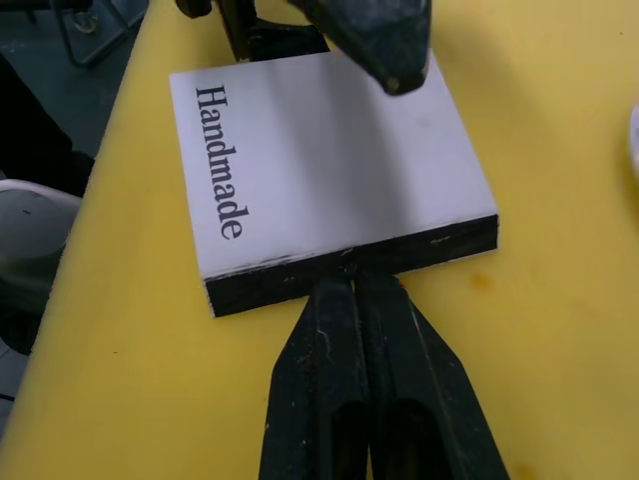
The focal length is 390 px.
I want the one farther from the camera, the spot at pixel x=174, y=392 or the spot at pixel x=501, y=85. the spot at pixel x=501, y=85
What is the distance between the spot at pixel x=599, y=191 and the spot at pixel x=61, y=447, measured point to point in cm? about 16.5 centimeters
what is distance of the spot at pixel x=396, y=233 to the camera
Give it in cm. about 10.0 centimeters
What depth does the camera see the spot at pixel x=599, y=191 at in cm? about 12.1 centimeters
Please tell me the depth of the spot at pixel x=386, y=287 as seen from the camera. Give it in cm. about 8.6 centimeters
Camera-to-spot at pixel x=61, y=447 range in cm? about 8.8 centimeters
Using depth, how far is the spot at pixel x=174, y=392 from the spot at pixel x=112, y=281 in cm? about 3.7 centimeters
